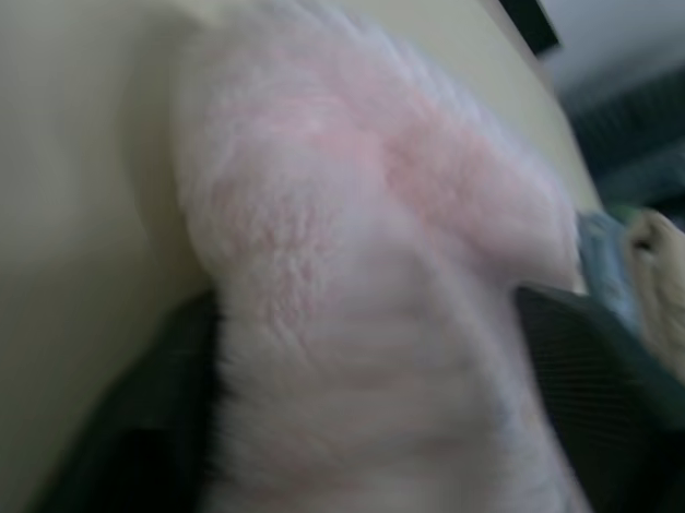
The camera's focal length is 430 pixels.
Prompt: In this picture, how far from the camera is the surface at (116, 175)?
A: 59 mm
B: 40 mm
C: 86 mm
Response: C: 86 mm

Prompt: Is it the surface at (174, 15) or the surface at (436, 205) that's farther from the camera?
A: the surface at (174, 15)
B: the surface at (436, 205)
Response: B: the surface at (436, 205)

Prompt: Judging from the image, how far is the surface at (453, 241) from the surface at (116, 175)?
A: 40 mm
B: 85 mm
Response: B: 85 mm

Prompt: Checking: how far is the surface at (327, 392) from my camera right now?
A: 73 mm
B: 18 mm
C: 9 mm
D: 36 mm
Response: A: 73 mm

